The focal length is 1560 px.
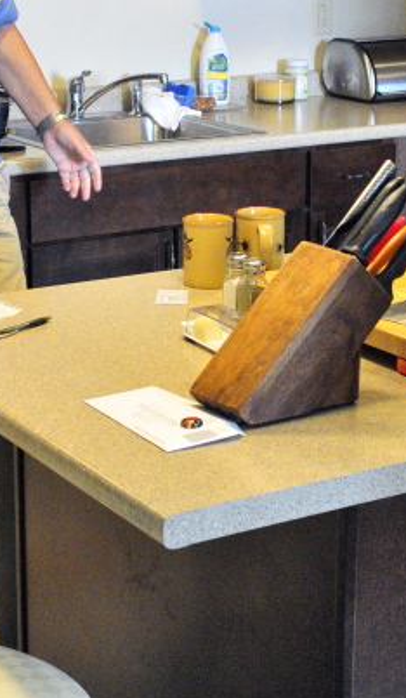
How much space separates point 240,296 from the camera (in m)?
2.21

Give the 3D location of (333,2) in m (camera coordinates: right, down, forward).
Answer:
(0.41, -1.08, 4.87)

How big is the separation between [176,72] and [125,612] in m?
2.61

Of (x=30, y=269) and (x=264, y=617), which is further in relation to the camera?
(x=30, y=269)

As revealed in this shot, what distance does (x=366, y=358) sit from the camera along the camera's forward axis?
217 cm

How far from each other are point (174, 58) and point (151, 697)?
2686 mm

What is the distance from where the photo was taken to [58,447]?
1794 millimetres

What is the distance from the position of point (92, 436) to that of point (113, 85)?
259 cm

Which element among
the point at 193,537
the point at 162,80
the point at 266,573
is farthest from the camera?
the point at 162,80

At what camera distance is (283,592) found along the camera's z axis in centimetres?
194

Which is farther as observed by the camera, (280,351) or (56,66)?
(56,66)

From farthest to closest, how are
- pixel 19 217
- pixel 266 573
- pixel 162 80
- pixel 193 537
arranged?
pixel 162 80
pixel 19 217
pixel 266 573
pixel 193 537

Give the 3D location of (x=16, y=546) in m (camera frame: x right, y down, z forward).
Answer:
(-0.30, 0.32, 2.52)

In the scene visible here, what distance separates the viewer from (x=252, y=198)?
4102mm

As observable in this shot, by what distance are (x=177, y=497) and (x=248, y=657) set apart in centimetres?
47

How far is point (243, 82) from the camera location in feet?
15.4

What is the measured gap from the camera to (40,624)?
2514 millimetres

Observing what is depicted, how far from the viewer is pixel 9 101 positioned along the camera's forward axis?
3973 millimetres

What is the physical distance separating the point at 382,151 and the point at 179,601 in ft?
7.77

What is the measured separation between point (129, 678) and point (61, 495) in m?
0.29

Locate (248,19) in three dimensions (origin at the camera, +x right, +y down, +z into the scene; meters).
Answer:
(0.14, -0.99, 4.70)

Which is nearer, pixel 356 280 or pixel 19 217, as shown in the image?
pixel 356 280

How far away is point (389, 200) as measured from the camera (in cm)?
194
